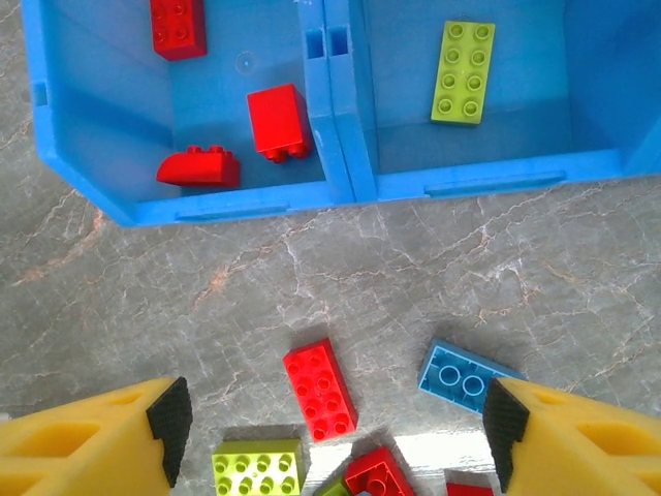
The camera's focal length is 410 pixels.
> Find the left/right offset of the blue lego at pixel [458, 376] relative to the tips of the gripper. Answer in inches.
right by 3
> need the TCP aimed at the blue plastic bin at pixel [572, 111], camera frame up or down?
up
> From where this photo was taken, how far away is the blue plastic bin at pixel [572, 111] (inches)? Number only.
10
> Given the gripper's current pointing direction, how far ahead of the fingertips is the blue lego at pixel [458, 376] (inches)? Number only.
5
> left shift needed to align gripper with the blue plastic bin at pixel [572, 111]?
no
